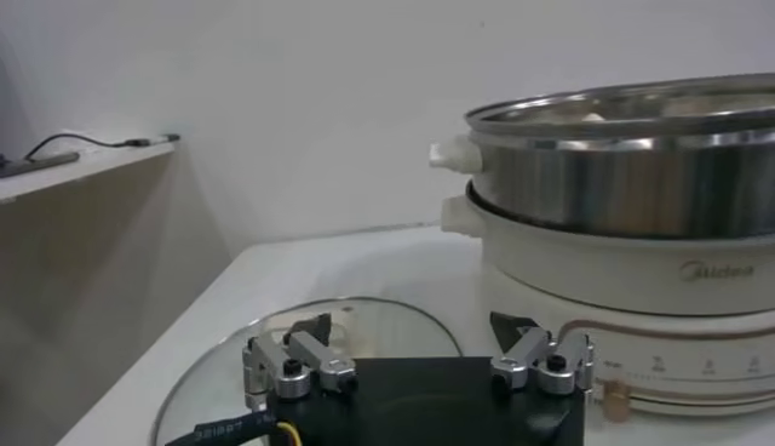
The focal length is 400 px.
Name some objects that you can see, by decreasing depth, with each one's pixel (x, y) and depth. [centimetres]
1. dark flat device: [7, 169]; 48.2 cm
2. glass lid: [212, 389]; 38.4 cm
3. glass lid: [733, 103]; 38.3 cm
4. white electric cooker: [639, 219]; 24.3 cm
5. stainless steel steamer pot: [689, 158]; 22.0 cm

